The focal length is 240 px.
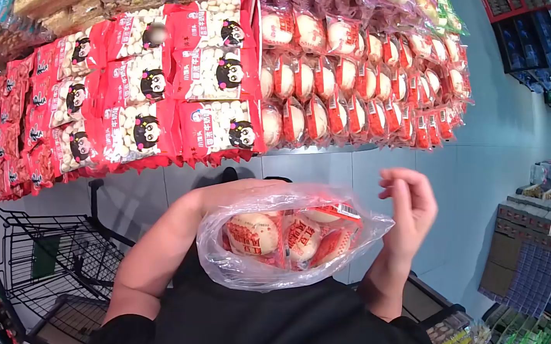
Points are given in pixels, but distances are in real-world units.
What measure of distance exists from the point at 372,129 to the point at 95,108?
17.85 inches

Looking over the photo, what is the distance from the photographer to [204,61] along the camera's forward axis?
0.868ft

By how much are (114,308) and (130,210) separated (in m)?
1.308

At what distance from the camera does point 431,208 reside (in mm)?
250

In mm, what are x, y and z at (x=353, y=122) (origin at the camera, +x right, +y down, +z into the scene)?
(137, -88, 395)

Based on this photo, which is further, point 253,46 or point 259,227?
point 253,46

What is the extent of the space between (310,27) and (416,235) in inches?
13.54

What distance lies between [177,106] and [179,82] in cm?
4.4

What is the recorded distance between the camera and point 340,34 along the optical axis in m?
0.333

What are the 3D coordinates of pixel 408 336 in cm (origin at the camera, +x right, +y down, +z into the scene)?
(17.3, 20.7, 21.2)

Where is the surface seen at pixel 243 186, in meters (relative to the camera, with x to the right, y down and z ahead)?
(-0.042, 0.019, 0.311)

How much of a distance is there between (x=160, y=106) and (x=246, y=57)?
0.127 metres

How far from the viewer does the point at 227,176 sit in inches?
55.55

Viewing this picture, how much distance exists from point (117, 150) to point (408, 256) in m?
0.403

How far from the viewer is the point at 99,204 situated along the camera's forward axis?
1242 mm

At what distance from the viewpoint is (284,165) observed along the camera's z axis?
57.78 inches

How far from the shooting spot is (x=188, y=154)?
29.3 centimetres

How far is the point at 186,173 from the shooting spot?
1.406 meters

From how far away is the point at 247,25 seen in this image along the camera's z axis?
28.8 centimetres
